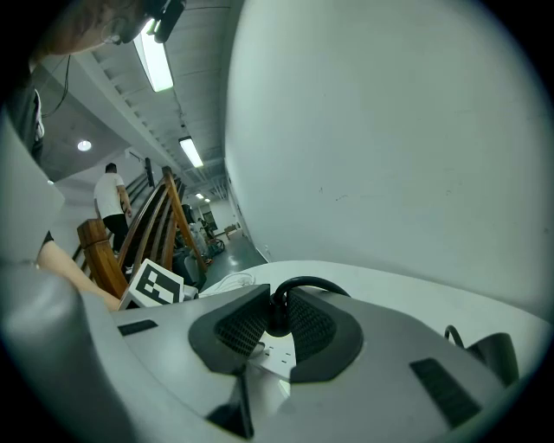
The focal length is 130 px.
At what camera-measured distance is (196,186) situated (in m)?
3.536

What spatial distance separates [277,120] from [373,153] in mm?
412

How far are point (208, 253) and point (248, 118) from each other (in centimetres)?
325.8

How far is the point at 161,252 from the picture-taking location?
1479 millimetres

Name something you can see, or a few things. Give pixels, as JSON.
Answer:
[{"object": "strip", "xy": [277, 354]}]

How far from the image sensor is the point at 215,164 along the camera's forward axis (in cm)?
303.7

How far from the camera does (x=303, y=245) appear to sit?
65.7 cm

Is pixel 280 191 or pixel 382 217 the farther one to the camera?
pixel 280 191

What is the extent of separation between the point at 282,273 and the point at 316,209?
249 millimetres

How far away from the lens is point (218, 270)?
2.477 m

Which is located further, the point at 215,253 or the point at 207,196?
the point at 207,196

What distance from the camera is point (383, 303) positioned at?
0.588ft

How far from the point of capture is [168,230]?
1734 mm

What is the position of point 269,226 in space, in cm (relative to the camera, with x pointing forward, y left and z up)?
(113.4, 7.6, -4.8)

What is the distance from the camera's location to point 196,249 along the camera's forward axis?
2.364m

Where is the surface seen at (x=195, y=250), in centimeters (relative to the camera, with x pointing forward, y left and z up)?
(235.1, 167.9, -60.1)

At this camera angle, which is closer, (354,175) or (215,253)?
(354,175)

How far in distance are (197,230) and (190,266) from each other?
51.72 inches
